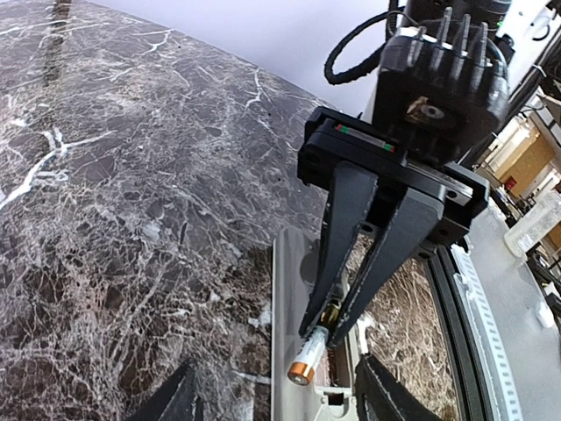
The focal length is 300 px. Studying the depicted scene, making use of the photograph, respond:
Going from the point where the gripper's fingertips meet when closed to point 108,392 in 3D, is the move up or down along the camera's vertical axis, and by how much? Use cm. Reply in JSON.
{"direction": "down", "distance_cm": 1.9}

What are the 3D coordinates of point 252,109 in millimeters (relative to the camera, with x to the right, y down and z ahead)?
(-25, -120, 339)

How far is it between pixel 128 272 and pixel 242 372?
75 millimetres

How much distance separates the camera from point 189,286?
0.15 metres

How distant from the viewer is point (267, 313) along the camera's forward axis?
161mm

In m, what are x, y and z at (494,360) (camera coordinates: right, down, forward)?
(0.228, 0.152, 0.224)

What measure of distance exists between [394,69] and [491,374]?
0.30m

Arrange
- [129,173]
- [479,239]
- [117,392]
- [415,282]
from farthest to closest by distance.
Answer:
[479,239], [415,282], [129,173], [117,392]

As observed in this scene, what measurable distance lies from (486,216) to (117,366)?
2.437 ft

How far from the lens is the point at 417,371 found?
0.18 m

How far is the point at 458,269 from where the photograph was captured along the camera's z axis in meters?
0.31

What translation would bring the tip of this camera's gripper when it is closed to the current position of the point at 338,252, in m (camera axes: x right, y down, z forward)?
(0.025, -0.037, 0.032)

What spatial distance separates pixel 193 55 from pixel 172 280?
36.2 cm

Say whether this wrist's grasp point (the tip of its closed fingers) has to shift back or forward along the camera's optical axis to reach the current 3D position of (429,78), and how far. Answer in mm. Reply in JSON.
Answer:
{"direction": "back", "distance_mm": 34}

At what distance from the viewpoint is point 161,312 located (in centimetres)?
13.2

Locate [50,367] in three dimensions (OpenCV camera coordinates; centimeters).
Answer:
(-9.1, 6.3, 8.7)

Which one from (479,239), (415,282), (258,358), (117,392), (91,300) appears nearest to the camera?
(117,392)

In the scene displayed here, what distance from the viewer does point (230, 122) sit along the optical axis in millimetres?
291

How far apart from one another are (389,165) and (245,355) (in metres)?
0.11

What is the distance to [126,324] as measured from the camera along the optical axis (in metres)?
0.12

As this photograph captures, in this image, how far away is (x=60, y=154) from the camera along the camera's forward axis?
16.1 centimetres

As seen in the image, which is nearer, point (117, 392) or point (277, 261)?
point (117, 392)

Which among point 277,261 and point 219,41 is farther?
point 219,41

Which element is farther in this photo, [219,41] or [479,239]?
[219,41]

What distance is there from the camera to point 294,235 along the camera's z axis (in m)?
0.22

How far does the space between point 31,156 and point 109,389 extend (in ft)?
0.49

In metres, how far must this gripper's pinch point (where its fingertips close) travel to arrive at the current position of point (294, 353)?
0.06
